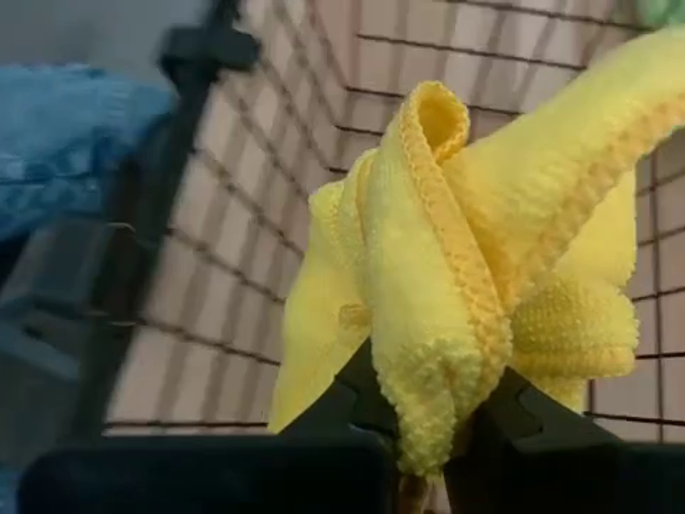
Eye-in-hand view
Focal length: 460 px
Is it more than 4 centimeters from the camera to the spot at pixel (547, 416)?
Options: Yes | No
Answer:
Yes
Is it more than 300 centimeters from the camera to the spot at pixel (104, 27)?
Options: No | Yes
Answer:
No
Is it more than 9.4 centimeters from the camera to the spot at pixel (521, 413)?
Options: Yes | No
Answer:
No
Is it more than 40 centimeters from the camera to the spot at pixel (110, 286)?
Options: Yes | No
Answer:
No
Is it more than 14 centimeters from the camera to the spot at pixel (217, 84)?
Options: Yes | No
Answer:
Yes
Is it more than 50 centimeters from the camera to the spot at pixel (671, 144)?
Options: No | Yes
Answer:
No
